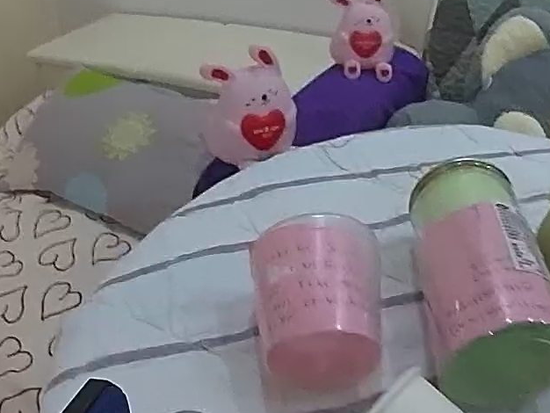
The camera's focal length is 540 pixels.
Which half of a non-mirrored copy of this photo contains the pink-and-green tumbler, left or right? Answer in JSON. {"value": "right"}
In Hebrew reading order, which of the pink-and-green tumbler or the pink cup would be read first? Answer in JSON. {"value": "the pink-and-green tumbler"}
